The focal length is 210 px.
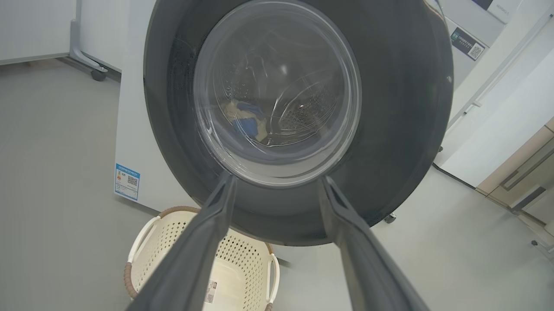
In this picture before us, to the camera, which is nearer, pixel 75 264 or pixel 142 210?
pixel 75 264

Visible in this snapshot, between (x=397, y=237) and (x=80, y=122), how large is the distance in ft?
4.988

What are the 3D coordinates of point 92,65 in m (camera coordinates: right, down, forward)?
(-0.956, -0.442, 1.063)

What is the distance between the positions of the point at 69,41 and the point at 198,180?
118.8 centimetres

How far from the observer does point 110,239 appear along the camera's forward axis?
1.721 ft

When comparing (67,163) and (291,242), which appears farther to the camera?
(67,163)

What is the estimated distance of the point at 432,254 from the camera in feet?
3.639

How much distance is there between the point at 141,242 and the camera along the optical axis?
1.393 ft

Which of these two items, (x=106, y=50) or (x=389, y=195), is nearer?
(x=389, y=195)

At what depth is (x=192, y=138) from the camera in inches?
17.15

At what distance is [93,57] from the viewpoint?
1063 millimetres

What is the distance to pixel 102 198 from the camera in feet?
1.975

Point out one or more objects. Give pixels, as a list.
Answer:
- drum [247, 123]

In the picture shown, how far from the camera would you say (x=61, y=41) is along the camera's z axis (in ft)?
3.131

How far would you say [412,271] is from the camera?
0.924 meters

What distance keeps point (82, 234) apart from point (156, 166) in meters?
0.246

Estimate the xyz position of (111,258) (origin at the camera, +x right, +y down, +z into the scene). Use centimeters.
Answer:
(-39.7, 25.8, 49.4)

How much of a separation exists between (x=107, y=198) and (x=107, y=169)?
0.404 ft
